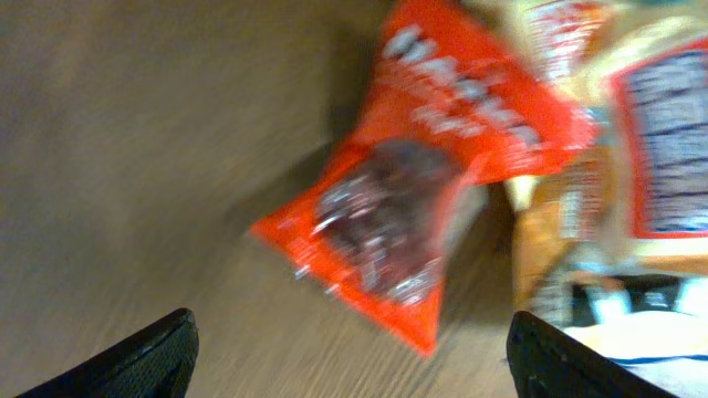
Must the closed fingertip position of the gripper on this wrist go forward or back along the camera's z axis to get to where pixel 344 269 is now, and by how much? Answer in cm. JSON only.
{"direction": "forward", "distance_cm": 8.5}

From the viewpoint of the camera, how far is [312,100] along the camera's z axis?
0.22 meters

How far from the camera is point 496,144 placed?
0.559ft

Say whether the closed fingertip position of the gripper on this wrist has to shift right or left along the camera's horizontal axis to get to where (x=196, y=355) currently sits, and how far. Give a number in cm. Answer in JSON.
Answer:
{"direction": "left", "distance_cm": 4.2}

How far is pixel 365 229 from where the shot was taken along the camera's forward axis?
178 millimetres

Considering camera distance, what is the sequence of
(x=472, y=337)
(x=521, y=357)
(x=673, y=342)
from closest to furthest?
(x=521, y=357)
(x=673, y=342)
(x=472, y=337)

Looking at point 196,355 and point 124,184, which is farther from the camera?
point 124,184

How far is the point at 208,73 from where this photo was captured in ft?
0.71

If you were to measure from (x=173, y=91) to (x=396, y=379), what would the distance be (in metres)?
0.22

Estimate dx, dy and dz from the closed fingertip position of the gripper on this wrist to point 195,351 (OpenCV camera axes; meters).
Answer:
(-0.042, 0.007, 0.001)

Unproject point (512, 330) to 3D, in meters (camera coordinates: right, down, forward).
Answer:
(0.043, 0.035, 0.094)

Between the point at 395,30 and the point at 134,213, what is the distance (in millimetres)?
183

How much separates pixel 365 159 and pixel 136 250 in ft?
0.49

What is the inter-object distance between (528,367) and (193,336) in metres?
0.08

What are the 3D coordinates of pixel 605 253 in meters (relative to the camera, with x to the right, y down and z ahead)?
(0.122, 0.027, 0.171)

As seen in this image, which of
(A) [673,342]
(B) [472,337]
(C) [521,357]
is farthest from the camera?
(B) [472,337]

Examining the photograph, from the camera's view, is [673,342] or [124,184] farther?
[124,184]

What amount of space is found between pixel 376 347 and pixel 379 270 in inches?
2.63

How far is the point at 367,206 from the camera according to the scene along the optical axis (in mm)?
179

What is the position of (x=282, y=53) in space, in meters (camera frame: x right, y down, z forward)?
(-0.041, -0.088, 0.218)

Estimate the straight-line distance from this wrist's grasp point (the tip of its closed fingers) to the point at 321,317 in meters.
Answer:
0.13

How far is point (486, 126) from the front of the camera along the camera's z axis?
0.561 ft

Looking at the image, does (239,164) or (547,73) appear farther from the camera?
(239,164)

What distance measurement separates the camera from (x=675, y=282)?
153mm

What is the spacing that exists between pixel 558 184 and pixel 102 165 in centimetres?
26.4

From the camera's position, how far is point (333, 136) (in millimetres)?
217

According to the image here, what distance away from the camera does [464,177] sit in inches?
6.69
